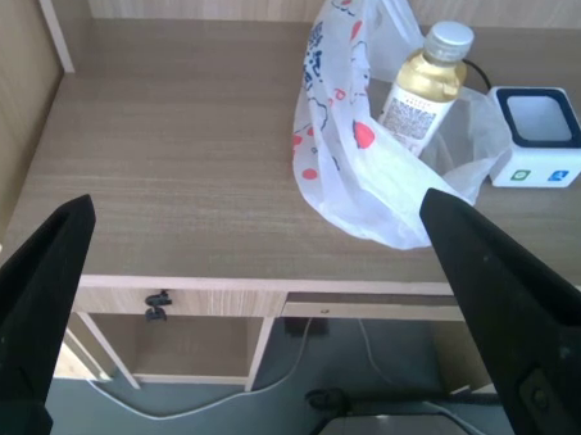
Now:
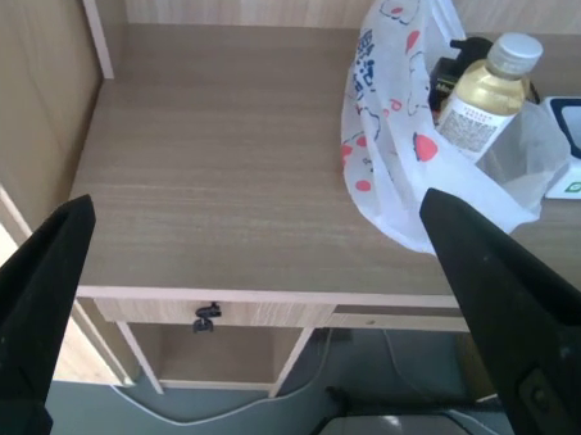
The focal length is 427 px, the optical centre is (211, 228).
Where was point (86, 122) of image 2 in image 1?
[45, 115]
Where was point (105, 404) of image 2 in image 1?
[84, 400]
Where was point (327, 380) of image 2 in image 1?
[308, 375]
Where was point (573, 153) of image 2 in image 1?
[516, 141]
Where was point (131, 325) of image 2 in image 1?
[92, 316]
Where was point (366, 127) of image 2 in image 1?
[313, 117]
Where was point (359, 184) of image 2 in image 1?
[306, 172]
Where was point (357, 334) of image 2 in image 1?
[332, 326]
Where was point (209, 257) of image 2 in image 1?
[157, 245]
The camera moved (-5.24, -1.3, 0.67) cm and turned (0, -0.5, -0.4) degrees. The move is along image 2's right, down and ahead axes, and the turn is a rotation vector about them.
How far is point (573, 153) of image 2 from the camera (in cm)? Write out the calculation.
Same point in image 1: (516, 141)
Lens distortion: too large to triangulate
Depth by eye: about 47.1 cm
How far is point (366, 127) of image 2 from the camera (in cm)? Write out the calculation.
Same point in image 1: (313, 117)
Lens distortion: small
Corrected for the turn = (313, 117) rotated by (0, 0.5, 0.4) degrees = (318, 117)
Parallax in x = 318 - 366 = -48 px
Pixels from centre = 318 - 211 = 107 px
Depth = (focal length * move right - pixels from centre * move ahead) / parallax = (427 * (-5.24) - 107 * 0.67) / (-48) = (-2237.48 - 71.69) / (-48) = -2309.17 / (-48) = 48.1 cm
